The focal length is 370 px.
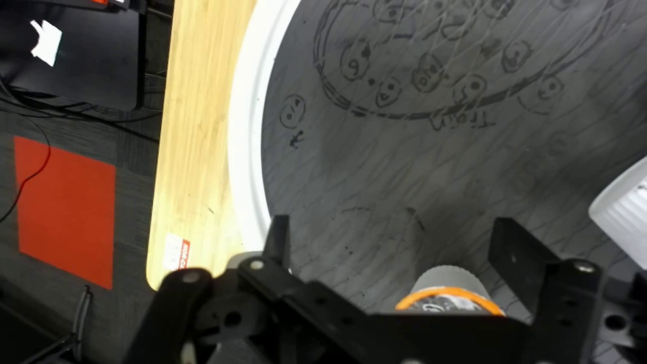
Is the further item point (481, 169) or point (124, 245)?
point (124, 245)

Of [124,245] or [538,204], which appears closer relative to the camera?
[538,204]

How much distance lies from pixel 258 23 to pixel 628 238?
0.177m

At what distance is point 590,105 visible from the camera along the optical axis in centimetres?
15.0

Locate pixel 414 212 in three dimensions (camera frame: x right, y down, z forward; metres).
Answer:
(0.045, 0.014, 0.182)

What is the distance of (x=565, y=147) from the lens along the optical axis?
0.511 ft

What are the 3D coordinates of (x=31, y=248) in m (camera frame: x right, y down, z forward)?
(-1.475, 0.330, 1.870)

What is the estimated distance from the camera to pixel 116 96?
0.564m

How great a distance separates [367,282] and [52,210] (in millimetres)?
2028

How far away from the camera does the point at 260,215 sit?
0.673 feet

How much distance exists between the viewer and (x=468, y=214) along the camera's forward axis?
17.4 cm

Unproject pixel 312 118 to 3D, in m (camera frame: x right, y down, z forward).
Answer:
(-0.006, -0.033, 0.189)

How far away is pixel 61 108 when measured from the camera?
75.3 cm

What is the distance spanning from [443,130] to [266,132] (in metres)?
0.090

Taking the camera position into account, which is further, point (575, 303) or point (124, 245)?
point (124, 245)

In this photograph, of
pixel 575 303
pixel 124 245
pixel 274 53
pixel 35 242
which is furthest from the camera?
pixel 35 242

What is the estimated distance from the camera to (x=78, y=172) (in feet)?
5.370

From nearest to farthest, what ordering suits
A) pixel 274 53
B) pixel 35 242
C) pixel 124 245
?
pixel 274 53 → pixel 124 245 → pixel 35 242

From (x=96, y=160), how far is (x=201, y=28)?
57.66 inches

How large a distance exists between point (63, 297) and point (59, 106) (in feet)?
5.088

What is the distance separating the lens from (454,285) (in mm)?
145

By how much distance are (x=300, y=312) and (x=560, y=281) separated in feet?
0.235

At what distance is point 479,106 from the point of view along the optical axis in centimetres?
16.4
